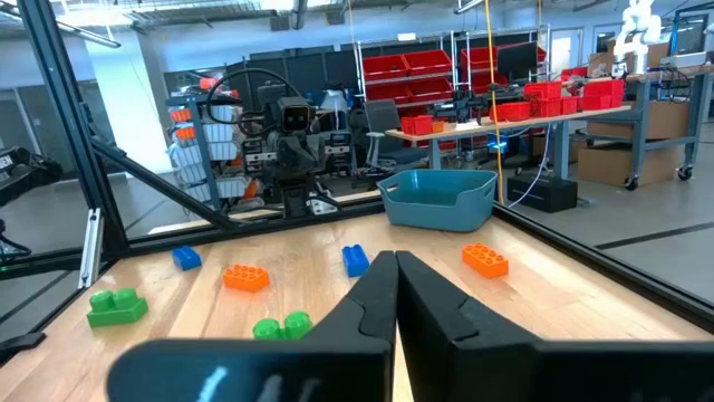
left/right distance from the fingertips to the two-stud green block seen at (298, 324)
0.072 m left, more or less.
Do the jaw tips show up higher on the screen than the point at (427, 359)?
Yes.
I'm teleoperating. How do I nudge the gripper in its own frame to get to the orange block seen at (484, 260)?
The TCP reaches the orange block seen at (484, 260) after a tool-frame translation of 0.156 m right, 0.183 m down and 0.325 m forward.
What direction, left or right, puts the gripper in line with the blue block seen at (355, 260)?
My answer: left.
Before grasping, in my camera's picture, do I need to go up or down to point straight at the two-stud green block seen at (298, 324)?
Down in the wrist-cam view.
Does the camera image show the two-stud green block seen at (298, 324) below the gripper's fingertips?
Yes.
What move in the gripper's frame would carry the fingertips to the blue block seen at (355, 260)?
In the end effector's own frame, reaching the blue block seen at (355, 260) takes a move of 0.016 m left, 0.204 m down and 0.361 m forward.
